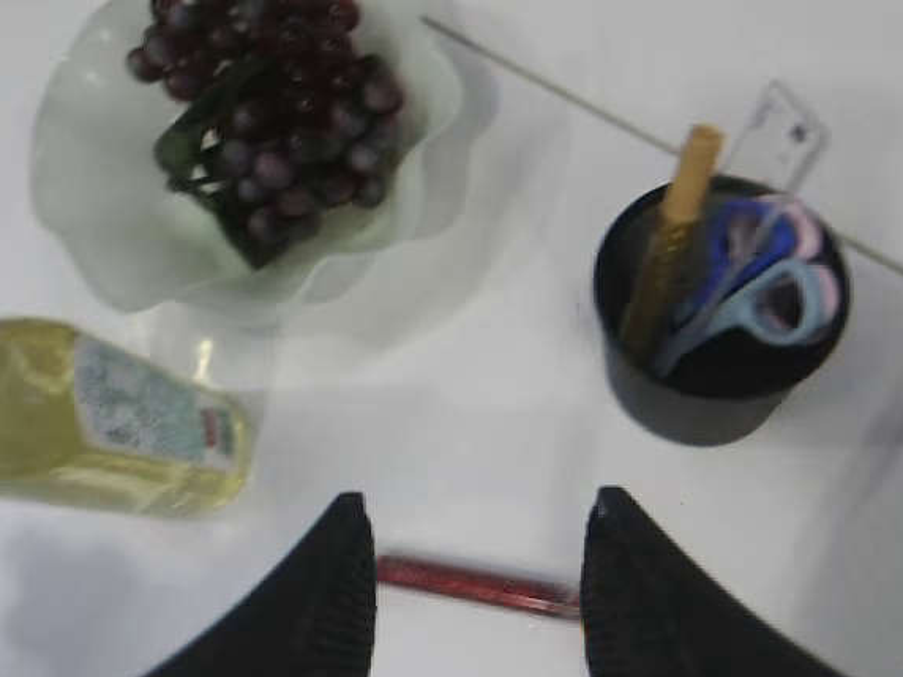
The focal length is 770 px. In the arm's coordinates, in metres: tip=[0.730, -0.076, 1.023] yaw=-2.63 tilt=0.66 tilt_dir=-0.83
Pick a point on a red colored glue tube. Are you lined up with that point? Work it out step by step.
Red colored glue tube: at (539, 598)
Spot straight below the gripper: (555, 514)
Gap right in the picture ≈ -0.007 m
Gap up in the picture ≈ -0.035 m
Picture right, in the arm's axes = (cos(yaw), sin(yaw)) = (cos(-2.63), sin(-2.63)) = (-0.872, -0.490)
Picture up, in the arm's axes = (-sin(yaw), cos(yaw)) = (0.490, -0.872)
Move = gap right × picture right + gap up × picture up = -0.007 × (-0.872, -0.490) + (-0.035) × (0.490, -0.872) = (-0.011, 0.034) m
Goal = tip + move = (0.730, -0.076) + (-0.011, 0.034) = (0.719, -0.042) m
Distance to move = √((-0.011)² + 0.034²) = 0.036 m
Lined up (within 0.02 m)? 0.036 ≥ 0.02, so no
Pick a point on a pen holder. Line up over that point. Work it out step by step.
Pen holder: at (725, 403)
Spot straight below the gripper: (555, 514)
Gap right in the picture ≈ 0.062 m
Gap up in the picture ≈ 0.034 m
Picture right, in the arm's axes = (cos(yaw), sin(yaw)) = (cos(-2.63), sin(-2.63)) = (-0.872, -0.490)
Picture up, in the arm's axes = (-sin(yaw), cos(yaw)) = (0.490, -0.872)
Move = gap right × picture right + gap up × picture up = 0.062 × (-0.872, -0.490) + 0.034 × (0.490, -0.872) = (-0.037, -0.060) m
Goal = tip + move = (0.730, -0.076) + (-0.037, -0.060) = (0.693, -0.136) m
Distance to move = √((-0.037)² + (-0.060)²) = 0.070 m
Lined up to begin with (within 0.02 m)? 0.070 ≥ 0.02, so no
